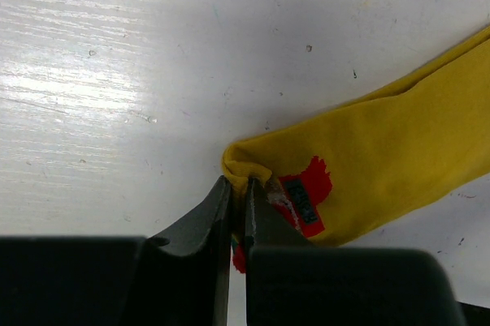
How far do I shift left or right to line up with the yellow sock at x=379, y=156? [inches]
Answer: right 2.7
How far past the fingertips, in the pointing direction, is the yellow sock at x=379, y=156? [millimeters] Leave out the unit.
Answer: 18
